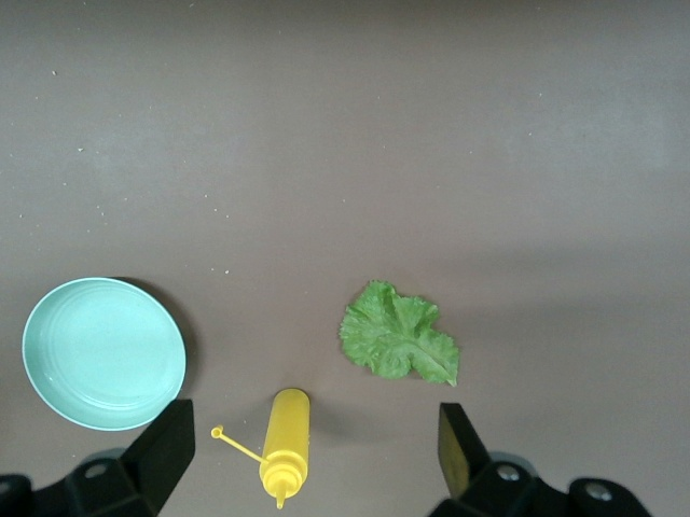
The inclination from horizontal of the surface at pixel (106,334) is 1 degree.
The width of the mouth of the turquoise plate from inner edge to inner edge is 18.6 cm.
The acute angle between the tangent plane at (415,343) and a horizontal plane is 14 degrees.
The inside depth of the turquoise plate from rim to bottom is 1.9 cm.
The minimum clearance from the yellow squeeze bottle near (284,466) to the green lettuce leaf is 7.1 cm.
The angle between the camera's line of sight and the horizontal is 81 degrees.
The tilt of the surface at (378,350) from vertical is 77 degrees.
